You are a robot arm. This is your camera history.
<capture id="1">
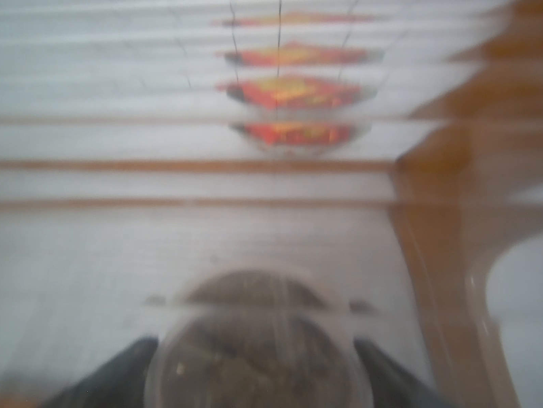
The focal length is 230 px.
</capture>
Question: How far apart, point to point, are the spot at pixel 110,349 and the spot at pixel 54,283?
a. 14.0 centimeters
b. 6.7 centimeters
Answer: b.

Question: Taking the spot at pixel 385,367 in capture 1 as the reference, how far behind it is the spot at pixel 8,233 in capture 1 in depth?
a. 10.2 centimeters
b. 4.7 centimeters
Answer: a.

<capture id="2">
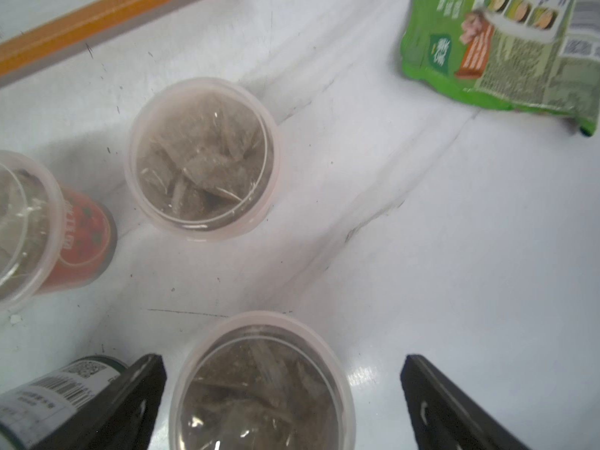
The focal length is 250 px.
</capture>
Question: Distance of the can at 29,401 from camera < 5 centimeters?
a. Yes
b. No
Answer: b.

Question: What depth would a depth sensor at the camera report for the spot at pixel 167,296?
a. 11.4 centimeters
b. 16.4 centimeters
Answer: b.

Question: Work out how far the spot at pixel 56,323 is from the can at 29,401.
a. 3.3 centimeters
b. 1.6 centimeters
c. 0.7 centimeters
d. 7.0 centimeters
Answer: d.

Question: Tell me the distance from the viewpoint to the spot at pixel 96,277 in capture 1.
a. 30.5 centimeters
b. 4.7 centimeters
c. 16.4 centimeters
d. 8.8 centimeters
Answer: c.

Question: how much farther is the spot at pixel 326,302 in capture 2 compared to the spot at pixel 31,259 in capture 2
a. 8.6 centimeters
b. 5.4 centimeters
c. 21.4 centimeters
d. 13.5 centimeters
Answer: b.

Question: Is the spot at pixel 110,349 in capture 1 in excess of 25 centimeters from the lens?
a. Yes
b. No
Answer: b.

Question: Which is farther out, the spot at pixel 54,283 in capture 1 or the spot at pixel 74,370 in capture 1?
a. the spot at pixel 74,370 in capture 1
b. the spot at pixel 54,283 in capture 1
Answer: b.

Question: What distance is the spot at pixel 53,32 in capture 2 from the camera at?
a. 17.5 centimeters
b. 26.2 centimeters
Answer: a.

